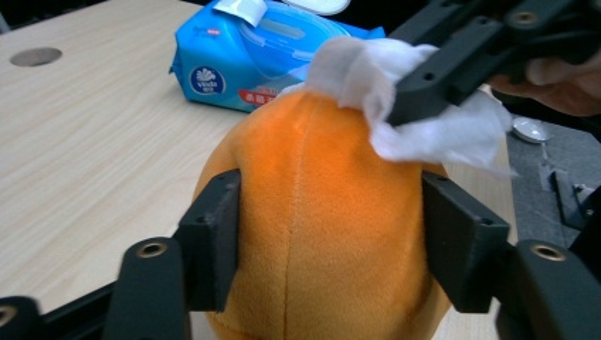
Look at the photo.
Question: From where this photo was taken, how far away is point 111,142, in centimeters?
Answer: about 26.3 cm

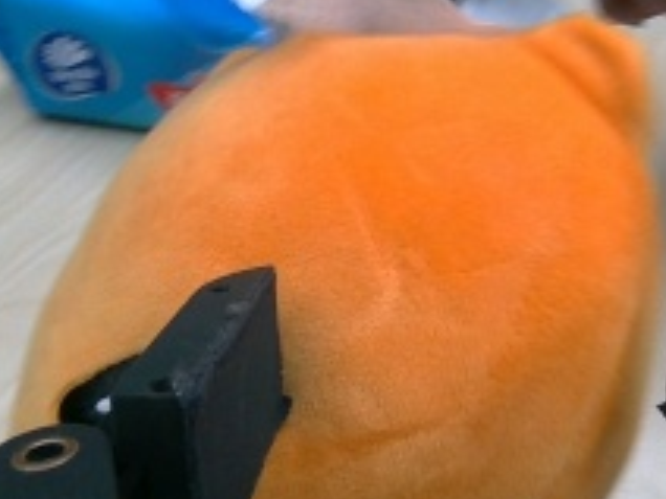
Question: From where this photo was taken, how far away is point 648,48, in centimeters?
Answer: about 35.4 cm

